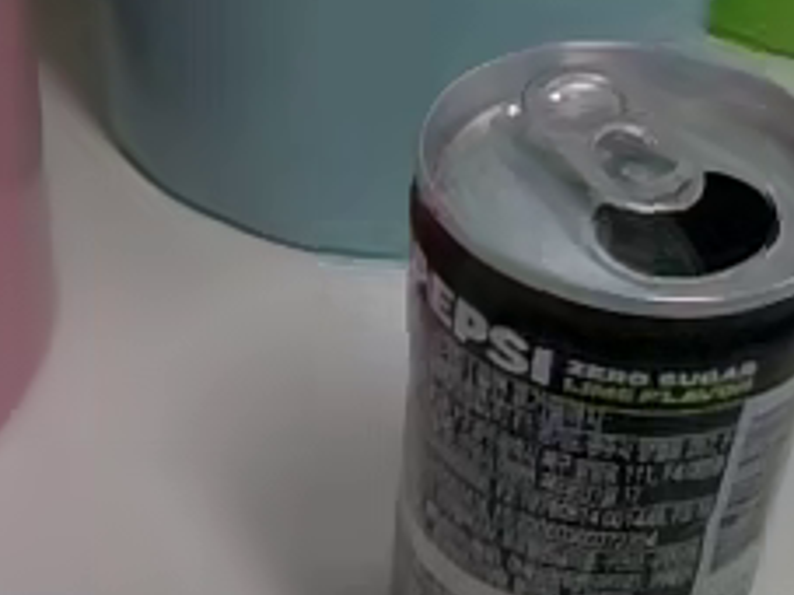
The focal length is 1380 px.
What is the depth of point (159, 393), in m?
0.272
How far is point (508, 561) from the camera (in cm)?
17.1
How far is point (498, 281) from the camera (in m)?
0.149
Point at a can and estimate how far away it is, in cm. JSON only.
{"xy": [617, 421], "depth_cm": 15.2}
